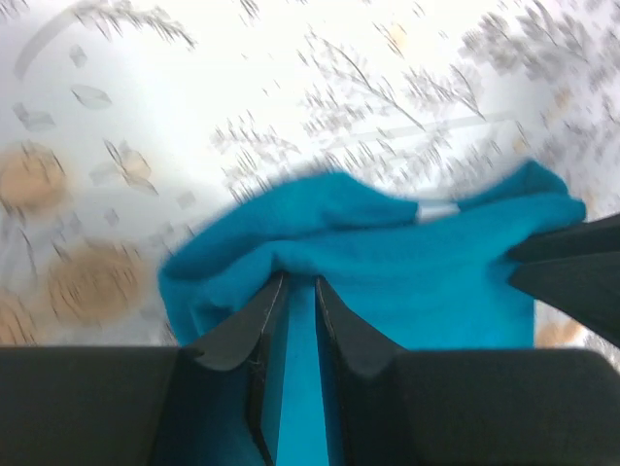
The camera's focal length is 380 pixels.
Q: How far does the spot at pixel (71, 16) sit from the spot at pixel (474, 177)? Measure in millimetres. No need to be exact. Digits only.
A: 191
Q: How far does the spot at pixel (345, 247) sit from the spot at pixel (439, 176)? Measure in millimetres. No need to be exact. Digits only.
A: 71
Q: How far does the spot at pixel (577, 71) sit from the spot at pixel (462, 127)? Measure in millimetres. No need to be exact. Digits only.
A: 99
Q: For this image, determine the depth of the spot at pixel (71, 16). Measure in millimetres. No need to be exact. Digits only.
A: 105
Q: From the camera's point of view, is the spot at pixel (340, 227) or the spot at pixel (439, 176) farther away?
A: spot at pixel (439, 176)
Q: Depth estimate for the spot at pixel (577, 71), please. Measure in millimetres. No need to be exact. Digits only.
A: 227
Q: Please tell me the depth of the spot at pixel (462, 127) as seen from the camera. Measure in millimetres. No need to be exact. Digits only.
A: 193
Q: closer to camera: the spot at pixel (345, 247) or the spot at pixel (474, 177)?
A: spot at pixel (345, 247)
